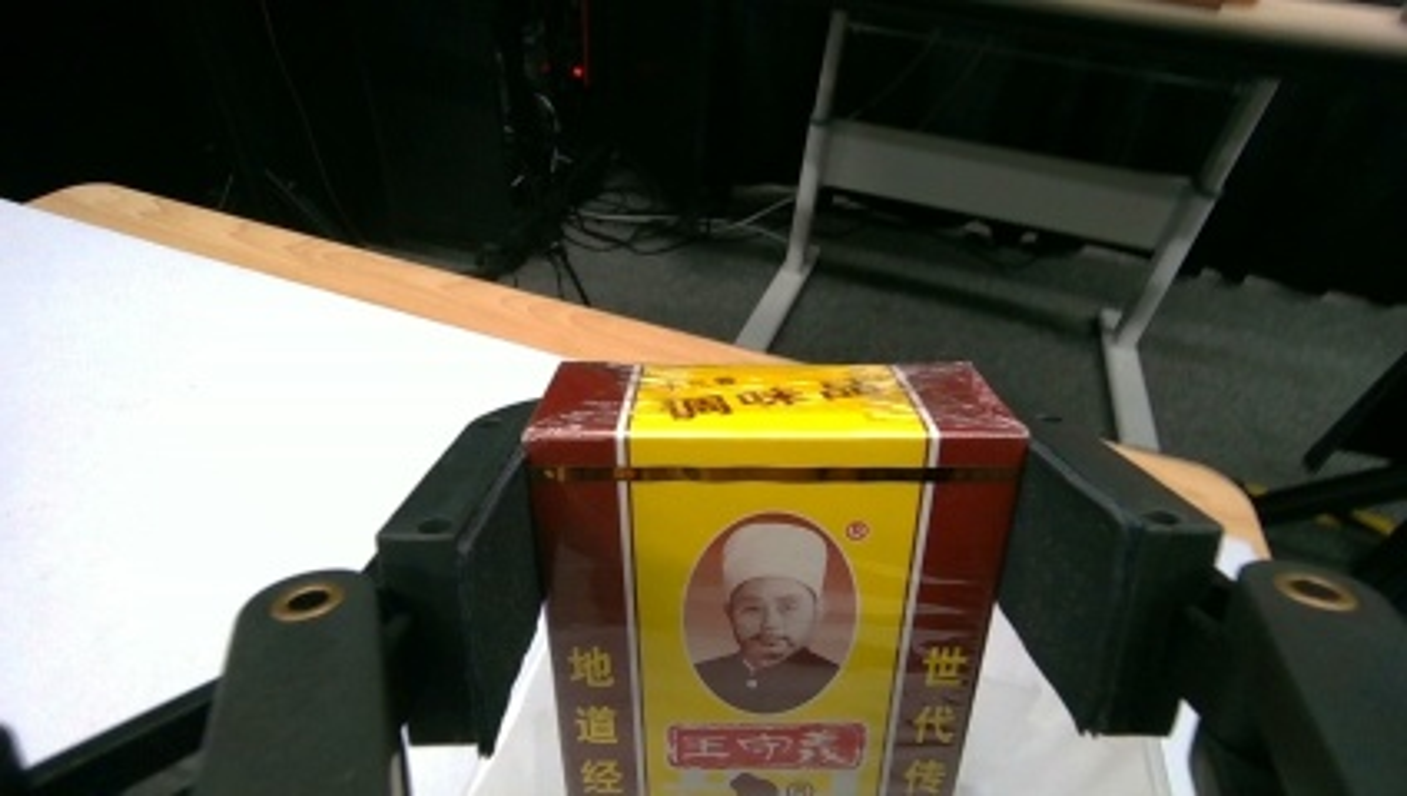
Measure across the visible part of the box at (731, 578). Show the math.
Physical size ≈ 5.6 cm
Endpoints: (549, 578), (997, 578)
Size in pixels = 997 - 549 = 448 px
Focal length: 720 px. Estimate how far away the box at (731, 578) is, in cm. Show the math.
Distance from the camera = focal length * physical size / size in pixels = 720 * 5.6 / 448 = 9.0 cm
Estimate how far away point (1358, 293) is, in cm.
195.1
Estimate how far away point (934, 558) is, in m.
0.089
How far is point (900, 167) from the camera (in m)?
1.550
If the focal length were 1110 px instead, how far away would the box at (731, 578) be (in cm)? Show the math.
Distance from the camera = focal length * physical size / size in pixels = 1110 * 5.6 / 448 = 13.9 cm
